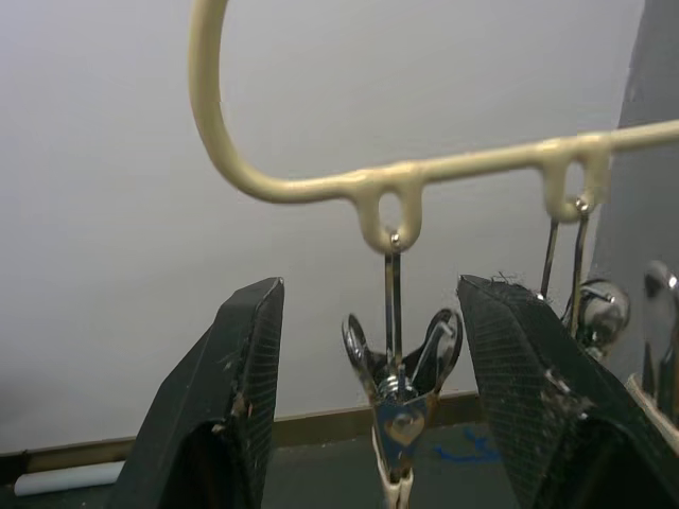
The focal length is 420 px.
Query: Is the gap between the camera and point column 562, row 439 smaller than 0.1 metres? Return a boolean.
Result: True
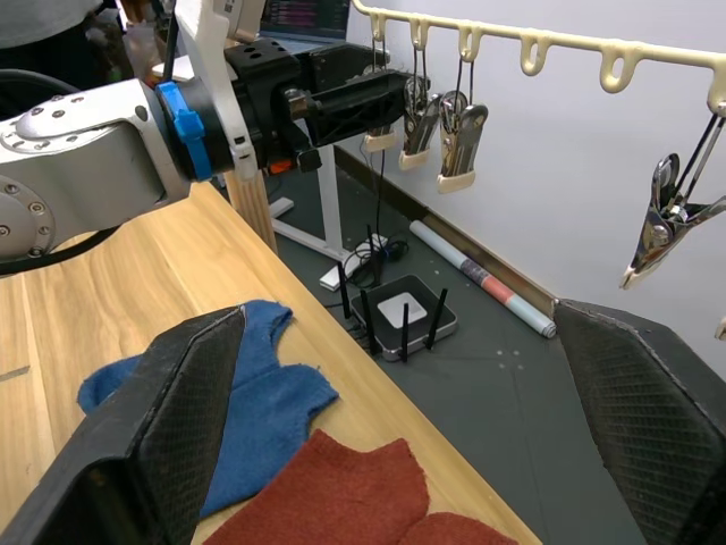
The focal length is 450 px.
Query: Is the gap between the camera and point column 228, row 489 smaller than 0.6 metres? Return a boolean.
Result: True
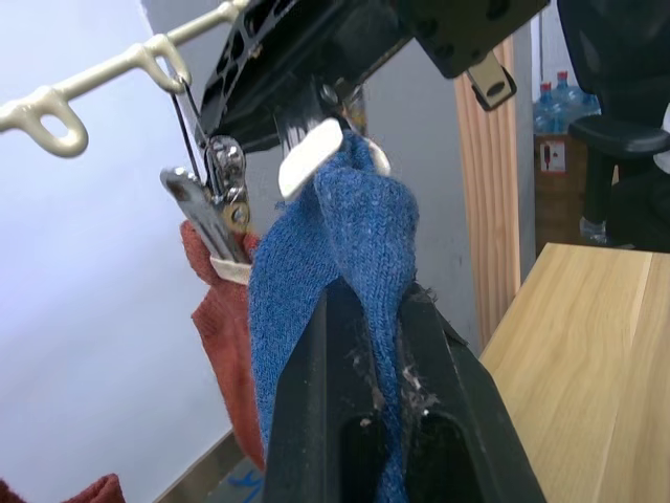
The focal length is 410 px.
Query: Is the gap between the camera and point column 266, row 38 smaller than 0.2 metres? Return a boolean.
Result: True
